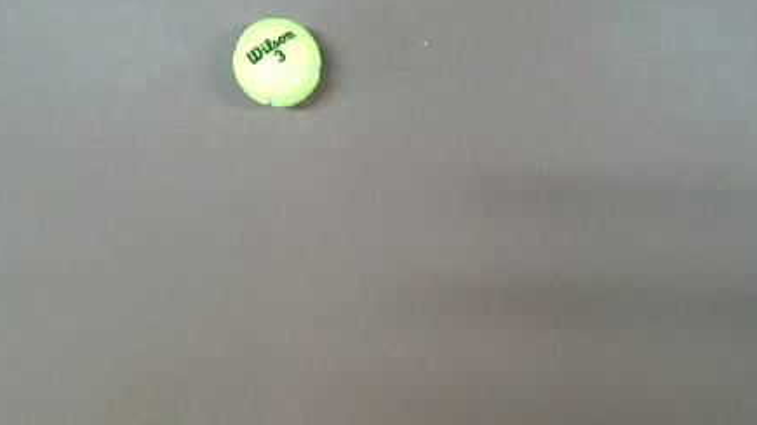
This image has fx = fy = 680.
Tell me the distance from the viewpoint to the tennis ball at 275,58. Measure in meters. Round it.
0.51 meters.

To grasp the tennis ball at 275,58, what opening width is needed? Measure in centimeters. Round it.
7 centimeters.

